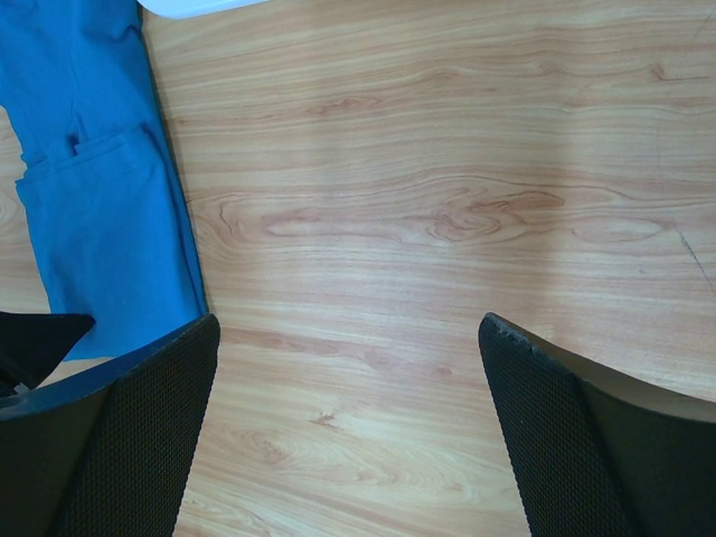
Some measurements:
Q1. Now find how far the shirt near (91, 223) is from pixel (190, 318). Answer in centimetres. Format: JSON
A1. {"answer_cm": 13.0}

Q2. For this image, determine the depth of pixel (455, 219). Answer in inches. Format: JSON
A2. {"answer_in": 10.8}

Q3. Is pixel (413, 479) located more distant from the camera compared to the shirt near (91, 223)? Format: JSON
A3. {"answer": false}

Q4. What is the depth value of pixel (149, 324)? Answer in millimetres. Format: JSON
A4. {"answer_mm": 374}

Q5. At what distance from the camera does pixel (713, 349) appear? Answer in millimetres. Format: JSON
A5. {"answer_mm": 234}

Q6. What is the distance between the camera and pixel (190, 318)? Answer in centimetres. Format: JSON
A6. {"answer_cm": 35.6}

